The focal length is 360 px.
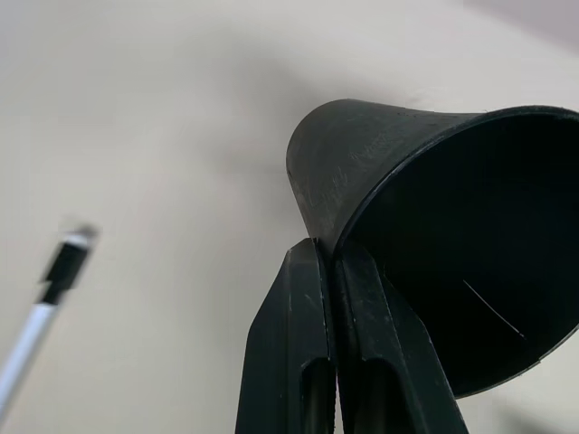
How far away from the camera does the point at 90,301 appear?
0.19 meters

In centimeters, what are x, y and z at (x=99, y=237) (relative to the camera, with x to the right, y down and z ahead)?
(-10.9, 1.0, 20.2)

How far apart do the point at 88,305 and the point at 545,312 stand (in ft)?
0.67

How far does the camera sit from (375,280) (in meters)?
0.07

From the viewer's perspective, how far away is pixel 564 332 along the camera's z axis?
0.10 m

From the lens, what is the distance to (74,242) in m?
0.20

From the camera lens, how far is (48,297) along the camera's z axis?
0.18 metres

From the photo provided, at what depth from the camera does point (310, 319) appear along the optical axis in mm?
62

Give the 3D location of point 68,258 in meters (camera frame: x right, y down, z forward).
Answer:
(-0.120, 0.021, 0.191)

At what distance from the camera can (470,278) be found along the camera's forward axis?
0.430 feet

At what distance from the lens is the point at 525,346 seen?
0.11 meters

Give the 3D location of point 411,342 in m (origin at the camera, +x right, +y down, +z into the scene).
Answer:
(0.021, 0.021, 0.061)

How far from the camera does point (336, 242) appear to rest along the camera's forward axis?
0.08 metres

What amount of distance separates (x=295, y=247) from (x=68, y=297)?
0.536ft

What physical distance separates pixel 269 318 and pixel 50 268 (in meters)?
0.17

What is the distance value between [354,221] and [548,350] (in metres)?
0.08

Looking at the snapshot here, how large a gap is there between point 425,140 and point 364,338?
0.129 ft
